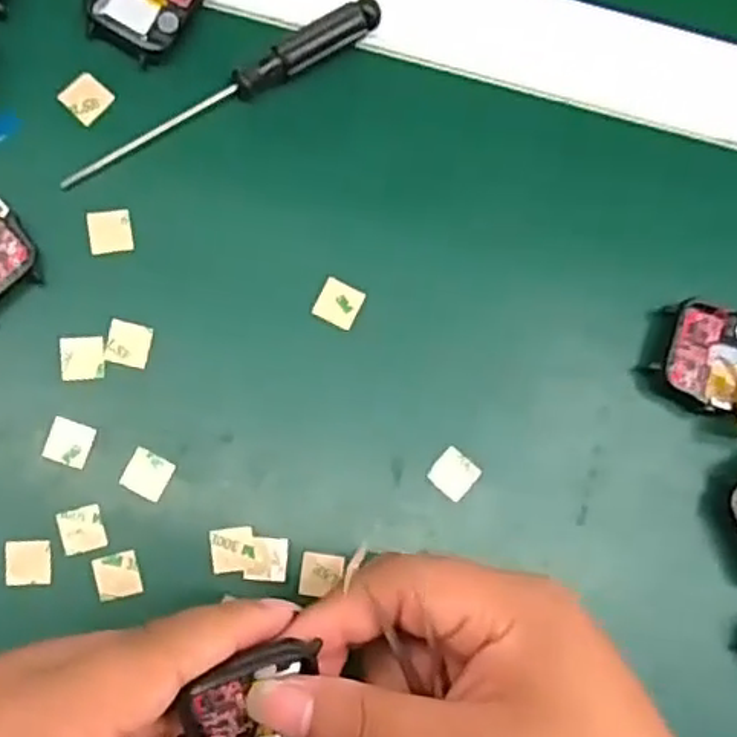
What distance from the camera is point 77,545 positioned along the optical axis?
28.8 centimetres

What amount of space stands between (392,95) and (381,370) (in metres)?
0.106

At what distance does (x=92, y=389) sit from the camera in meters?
0.300

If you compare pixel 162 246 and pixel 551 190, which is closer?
pixel 162 246

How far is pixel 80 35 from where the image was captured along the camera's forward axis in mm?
321

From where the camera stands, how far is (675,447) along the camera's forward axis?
1.151 ft

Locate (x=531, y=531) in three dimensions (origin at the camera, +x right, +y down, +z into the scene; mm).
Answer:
(59, 61, 326)

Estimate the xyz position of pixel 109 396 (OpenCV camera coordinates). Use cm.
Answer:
(-9.4, 1.0, 30.1)

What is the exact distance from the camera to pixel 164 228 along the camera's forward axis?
31.8 centimetres

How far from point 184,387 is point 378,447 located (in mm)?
75

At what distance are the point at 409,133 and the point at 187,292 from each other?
108 millimetres

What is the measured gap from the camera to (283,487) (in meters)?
0.309

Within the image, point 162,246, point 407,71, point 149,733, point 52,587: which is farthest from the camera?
point 407,71

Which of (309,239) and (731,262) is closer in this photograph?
(309,239)

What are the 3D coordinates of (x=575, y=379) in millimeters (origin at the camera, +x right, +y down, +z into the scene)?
(77, 6, 349)

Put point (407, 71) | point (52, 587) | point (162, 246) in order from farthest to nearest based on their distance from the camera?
point (407, 71) → point (162, 246) → point (52, 587)

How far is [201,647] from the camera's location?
23.2 centimetres

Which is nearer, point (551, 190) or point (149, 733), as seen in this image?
point (149, 733)

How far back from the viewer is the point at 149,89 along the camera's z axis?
0.325 metres

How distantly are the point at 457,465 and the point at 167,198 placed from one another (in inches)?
5.76

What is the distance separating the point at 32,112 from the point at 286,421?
0.146 meters

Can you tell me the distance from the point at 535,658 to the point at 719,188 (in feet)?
0.738

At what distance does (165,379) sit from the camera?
1.009ft
